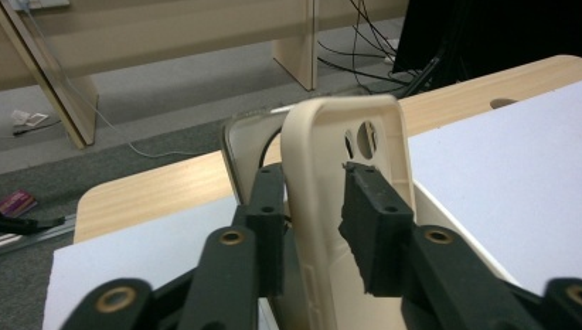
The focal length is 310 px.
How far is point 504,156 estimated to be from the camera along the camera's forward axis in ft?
1.05

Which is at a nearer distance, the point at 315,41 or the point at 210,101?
the point at 315,41

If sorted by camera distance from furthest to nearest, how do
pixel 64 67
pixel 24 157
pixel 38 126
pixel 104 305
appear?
pixel 38 126
pixel 24 157
pixel 64 67
pixel 104 305

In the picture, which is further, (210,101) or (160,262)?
(210,101)

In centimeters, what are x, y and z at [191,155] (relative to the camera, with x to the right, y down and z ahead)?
(-45.3, -4.5, 140.1)

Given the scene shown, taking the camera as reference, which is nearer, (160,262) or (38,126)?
(160,262)

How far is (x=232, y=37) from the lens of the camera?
4.760ft

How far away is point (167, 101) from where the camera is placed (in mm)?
1772

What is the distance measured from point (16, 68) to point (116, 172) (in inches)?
20.62

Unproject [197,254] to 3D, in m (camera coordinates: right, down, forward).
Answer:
(-0.075, 0.071, 0.245)

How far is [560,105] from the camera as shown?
1.284 feet

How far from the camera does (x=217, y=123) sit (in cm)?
158.2

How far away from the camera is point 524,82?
0.48 meters

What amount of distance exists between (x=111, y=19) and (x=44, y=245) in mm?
889

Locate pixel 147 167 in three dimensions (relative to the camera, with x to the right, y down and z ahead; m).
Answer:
(-0.630, 0.012, 1.347)

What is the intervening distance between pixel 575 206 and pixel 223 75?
1960mm

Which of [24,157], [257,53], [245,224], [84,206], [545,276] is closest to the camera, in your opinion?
[245,224]

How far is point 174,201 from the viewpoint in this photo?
0.32m

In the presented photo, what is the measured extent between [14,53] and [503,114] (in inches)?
60.96

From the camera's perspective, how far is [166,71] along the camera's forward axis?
2.07 metres

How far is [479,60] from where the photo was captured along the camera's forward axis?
1281mm

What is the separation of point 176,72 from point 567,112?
2.08 meters

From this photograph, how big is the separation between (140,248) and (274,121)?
18.2 centimetres
